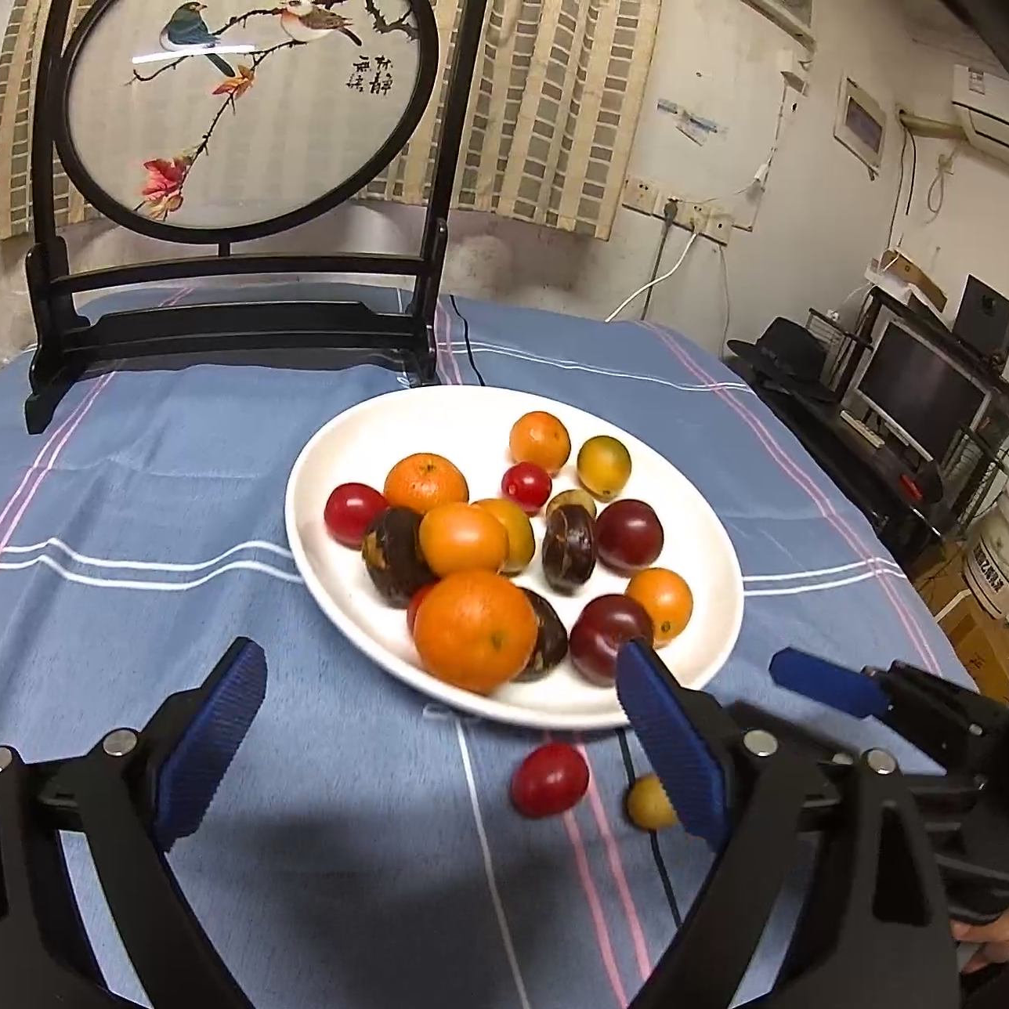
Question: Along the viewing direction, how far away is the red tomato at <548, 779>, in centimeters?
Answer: 15.4 cm.

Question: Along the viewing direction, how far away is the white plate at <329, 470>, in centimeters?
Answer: 26.5 cm.

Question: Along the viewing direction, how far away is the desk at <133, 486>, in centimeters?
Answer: 25.8 cm.

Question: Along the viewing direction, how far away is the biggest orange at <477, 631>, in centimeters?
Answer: 15.5 cm.

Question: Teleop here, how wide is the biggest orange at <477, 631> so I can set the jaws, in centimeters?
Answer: 4.5 cm.

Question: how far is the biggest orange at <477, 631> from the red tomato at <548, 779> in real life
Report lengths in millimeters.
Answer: 65 mm.

